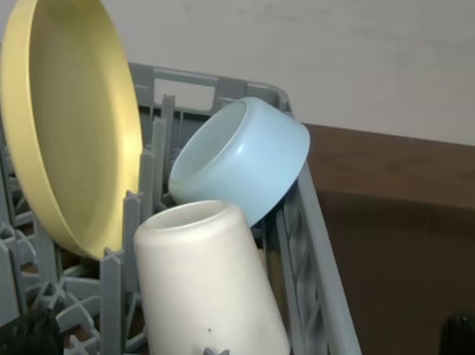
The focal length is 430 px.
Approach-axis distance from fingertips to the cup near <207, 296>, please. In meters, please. 0.083m.
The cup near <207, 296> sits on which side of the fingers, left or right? Left.
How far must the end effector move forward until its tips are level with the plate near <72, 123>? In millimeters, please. 220mm.
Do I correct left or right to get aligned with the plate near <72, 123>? Left.
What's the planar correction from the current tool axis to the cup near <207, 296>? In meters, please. Left 0.017m and down 0.061m.
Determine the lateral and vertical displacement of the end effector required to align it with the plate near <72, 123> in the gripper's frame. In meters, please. Left 0.123m and down 0.024m.
